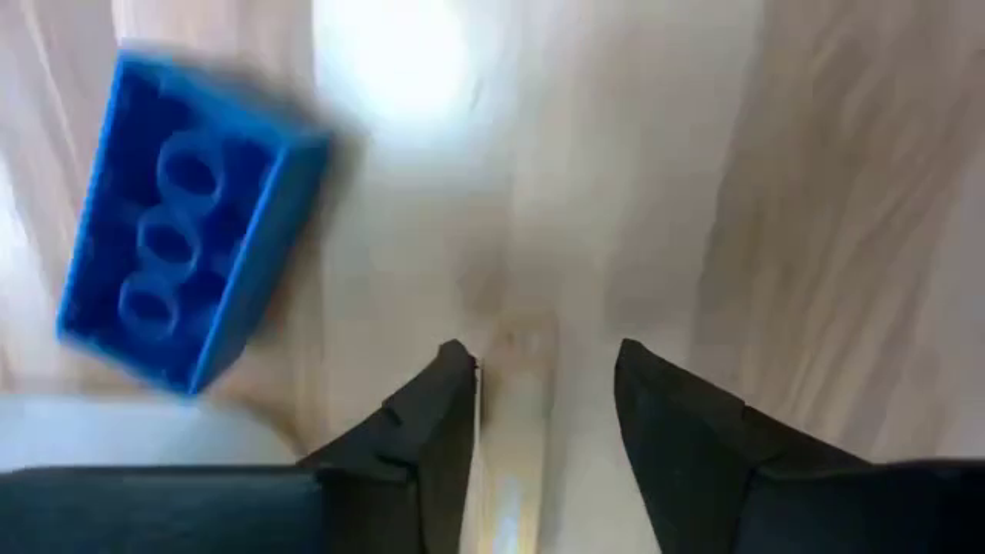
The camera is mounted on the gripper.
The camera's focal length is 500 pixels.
How far are the pincers' tips from the pale tan wood block @ (513, 439)?
A. 26 cm
B. 13 cm
C. 3 cm
D. 6 cm
C

I need to point straight at the blue brick @ (185, 216). How much left/right, how much up/down?
A. left by 7 cm and up by 3 cm
B. right by 7 cm and up by 3 cm
C. left by 7 cm and down by 3 cm
D. right by 7 cm and down by 3 cm
A

